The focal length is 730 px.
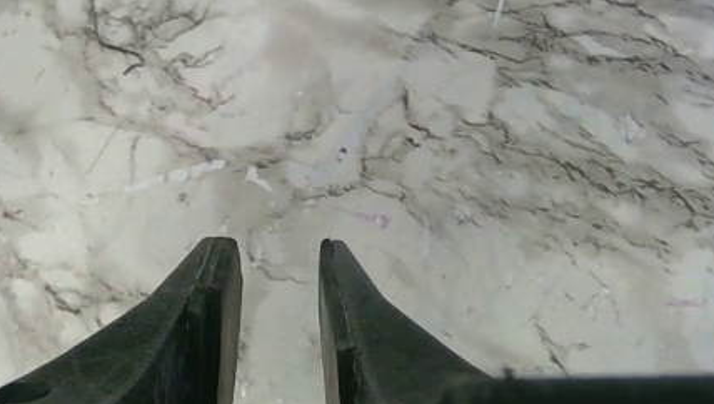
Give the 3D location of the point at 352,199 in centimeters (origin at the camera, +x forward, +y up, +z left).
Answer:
(30.7, 0.1, 0.2)

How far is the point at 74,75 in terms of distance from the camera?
0.402 m

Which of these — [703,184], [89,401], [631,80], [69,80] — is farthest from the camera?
[69,80]

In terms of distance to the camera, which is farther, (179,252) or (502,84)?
(179,252)

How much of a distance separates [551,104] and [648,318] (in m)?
0.087

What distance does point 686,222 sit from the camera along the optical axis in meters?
0.255

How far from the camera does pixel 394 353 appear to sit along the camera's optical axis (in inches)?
3.47

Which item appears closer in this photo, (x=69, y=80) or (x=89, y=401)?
(x=89, y=401)

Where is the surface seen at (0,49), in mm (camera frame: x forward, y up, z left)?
(439, 97, 227)

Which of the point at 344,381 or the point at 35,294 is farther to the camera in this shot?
the point at 35,294

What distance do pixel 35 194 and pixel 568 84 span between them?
0.914ft

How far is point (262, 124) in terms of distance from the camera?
33.9cm

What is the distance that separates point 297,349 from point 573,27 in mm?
170

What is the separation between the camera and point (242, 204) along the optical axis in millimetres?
329

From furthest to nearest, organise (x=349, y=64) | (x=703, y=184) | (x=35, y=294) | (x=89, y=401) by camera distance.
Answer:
1. (x=35, y=294)
2. (x=349, y=64)
3. (x=703, y=184)
4. (x=89, y=401)

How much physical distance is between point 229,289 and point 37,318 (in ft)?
0.881

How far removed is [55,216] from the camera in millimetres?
374

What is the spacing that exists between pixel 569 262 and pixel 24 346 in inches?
10.31

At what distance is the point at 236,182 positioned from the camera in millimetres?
334

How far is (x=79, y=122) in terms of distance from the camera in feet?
1.274

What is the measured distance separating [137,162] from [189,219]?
50mm

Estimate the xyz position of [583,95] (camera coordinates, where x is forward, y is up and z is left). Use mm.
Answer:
(283, 41, -86)

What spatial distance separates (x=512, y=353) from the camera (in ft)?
0.865
